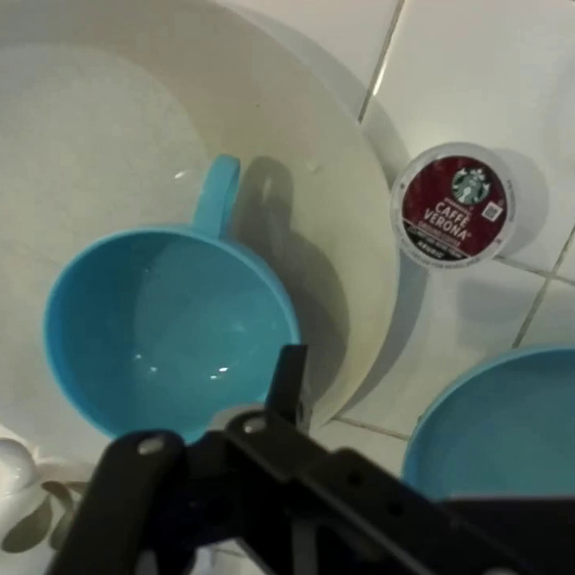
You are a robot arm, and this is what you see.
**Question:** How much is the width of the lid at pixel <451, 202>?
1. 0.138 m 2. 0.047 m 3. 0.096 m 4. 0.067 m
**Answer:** 2.

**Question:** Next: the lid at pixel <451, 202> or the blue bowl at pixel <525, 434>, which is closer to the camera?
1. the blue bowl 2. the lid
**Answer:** 2.

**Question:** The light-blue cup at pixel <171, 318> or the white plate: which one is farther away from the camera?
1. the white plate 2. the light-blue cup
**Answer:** 2.

